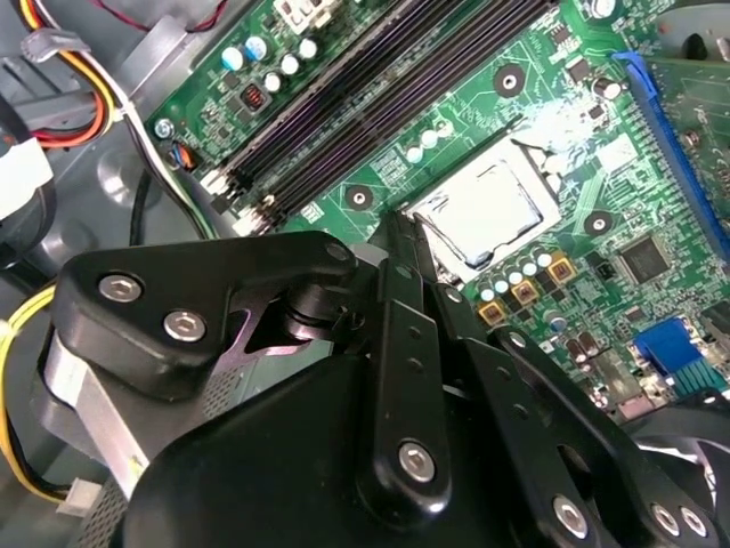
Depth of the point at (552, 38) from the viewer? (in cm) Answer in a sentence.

From the look of it, the point at (552, 38) is 16.5 cm from the camera.

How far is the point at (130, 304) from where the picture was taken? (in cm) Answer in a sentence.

In camera coordinates, the point at (130, 304) has a depth of 7.1 cm.

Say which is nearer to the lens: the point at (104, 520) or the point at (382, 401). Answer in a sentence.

Between the point at (104, 520) and the point at (382, 401), the one more in the foreground is the point at (382, 401).

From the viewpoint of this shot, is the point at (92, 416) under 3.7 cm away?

No.

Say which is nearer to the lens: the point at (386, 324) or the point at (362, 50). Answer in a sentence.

In the comparison between the point at (386, 324) and the point at (362, 50), the closer to the camera is the point at (386, 324).

